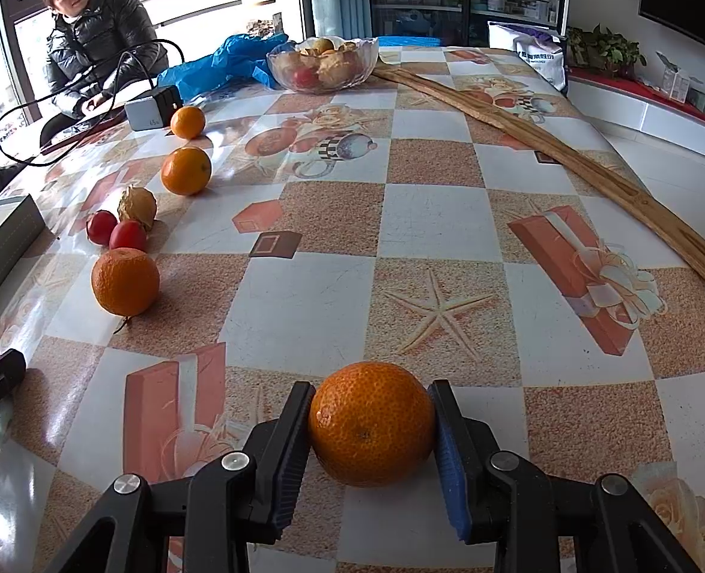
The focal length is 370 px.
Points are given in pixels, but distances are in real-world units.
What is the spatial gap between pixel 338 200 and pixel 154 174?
17.1cm

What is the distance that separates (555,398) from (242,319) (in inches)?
5.17

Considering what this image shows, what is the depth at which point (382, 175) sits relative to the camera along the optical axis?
226 mm

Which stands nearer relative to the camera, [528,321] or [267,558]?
[267,558]

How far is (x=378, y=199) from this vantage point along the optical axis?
0.21m

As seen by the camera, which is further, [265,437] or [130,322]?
[130,322]

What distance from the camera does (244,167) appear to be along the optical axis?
25.0 centimetres

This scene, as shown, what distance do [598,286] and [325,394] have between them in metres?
0.14

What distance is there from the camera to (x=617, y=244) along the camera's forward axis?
0.17 metres

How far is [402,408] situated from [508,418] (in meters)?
0.05

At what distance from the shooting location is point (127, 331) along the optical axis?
0.16 metres

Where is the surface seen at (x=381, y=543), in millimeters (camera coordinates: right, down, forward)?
(8, 78, 92)

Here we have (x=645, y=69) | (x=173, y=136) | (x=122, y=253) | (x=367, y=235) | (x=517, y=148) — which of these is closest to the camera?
(x=122, y=253)

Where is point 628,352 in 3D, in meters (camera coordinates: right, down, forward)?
(0.117, 0.028, 0.124)

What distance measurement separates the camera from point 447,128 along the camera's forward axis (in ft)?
0.89

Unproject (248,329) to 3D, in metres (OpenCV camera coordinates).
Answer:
(-0.044, 0.018, 0.152)

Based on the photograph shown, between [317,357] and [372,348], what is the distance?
21 millimetres

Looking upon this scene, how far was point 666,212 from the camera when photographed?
0.16 m

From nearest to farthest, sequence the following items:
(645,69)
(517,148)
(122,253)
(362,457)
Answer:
(362,457)
(122,253)
(517,148)
(645,69)

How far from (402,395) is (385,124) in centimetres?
24.7

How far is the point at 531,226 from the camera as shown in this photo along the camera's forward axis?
0.600 ft

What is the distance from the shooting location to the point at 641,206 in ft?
0.56
